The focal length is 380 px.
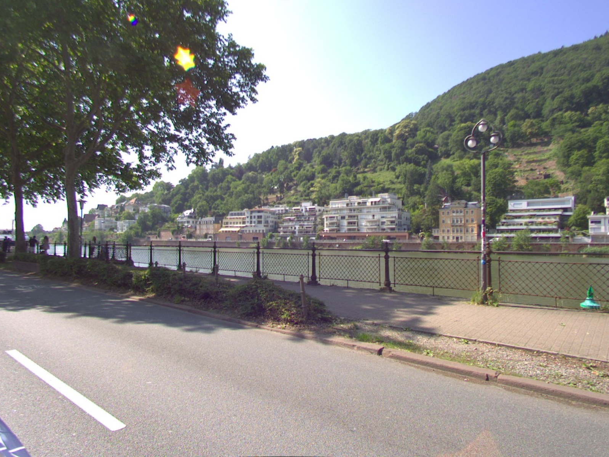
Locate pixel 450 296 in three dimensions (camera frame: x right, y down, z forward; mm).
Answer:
(3497, 1592, 9302)

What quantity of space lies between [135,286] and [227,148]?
1283cm

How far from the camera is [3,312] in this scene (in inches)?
295

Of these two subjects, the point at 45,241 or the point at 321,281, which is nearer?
the point at 321,281

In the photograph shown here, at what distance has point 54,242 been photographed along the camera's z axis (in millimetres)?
31447

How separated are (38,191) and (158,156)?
2513 cm

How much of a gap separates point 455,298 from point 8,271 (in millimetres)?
20299

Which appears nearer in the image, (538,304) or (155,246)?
(538,304)

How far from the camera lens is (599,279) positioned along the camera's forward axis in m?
7.60

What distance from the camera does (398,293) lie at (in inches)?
390

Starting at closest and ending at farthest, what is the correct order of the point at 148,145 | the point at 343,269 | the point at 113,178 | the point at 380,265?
the point at 380,265, the point at 343,269, the point at 148,145, the point at 113,178

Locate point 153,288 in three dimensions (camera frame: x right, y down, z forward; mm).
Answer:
(-4012, 1541, 9926)

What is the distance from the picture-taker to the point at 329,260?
11.5 meters

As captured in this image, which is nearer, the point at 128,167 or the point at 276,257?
the point at 276,257

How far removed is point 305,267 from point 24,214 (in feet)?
80.1

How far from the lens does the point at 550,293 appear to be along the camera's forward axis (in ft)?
26.1

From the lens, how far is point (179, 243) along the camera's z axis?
16.5 m

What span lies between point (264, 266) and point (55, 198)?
1314 inches

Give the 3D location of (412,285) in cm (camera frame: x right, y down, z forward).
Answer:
(275, 143, 993)

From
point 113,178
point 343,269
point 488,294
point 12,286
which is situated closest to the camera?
point 488,294

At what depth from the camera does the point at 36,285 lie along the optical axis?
12.7 metres

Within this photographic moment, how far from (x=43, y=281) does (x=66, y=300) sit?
610cm

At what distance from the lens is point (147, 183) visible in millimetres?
28720
